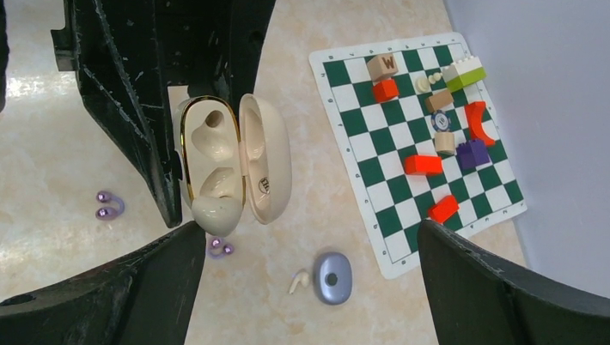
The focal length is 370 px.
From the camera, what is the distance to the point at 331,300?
1.435 ft

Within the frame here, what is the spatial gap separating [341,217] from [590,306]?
429 millimetres

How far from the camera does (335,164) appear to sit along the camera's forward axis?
0.503 m

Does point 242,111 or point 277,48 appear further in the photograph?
point 277,48

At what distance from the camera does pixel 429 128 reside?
58.2 centimetres

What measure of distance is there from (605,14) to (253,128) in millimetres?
570

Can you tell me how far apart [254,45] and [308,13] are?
0.408m

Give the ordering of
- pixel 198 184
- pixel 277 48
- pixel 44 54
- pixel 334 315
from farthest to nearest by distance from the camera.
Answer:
pixel 277 48
pixel 334 315
pixel 44 54
pixel 198 184

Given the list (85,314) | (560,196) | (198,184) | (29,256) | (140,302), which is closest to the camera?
(85,314)

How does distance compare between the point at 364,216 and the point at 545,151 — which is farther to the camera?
the point at 545,151

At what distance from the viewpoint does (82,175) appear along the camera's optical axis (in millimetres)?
384

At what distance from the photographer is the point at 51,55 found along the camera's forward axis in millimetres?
393

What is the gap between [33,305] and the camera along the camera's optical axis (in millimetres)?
70

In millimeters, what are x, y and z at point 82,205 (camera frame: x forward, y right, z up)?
(378, -222, -33)

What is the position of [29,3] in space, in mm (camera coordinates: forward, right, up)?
(394, -284, 174)

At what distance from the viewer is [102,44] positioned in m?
0.153

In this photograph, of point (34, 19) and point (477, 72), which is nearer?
point (34, 19)

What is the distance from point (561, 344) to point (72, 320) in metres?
0.086

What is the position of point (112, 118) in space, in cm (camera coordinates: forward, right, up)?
(17.2, -8.7, 2.4)

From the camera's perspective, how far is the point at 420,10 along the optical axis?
24.73 inches

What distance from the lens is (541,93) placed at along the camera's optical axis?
57.2 centimetres

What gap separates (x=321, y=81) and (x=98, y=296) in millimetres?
471

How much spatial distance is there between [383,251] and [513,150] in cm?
32.1
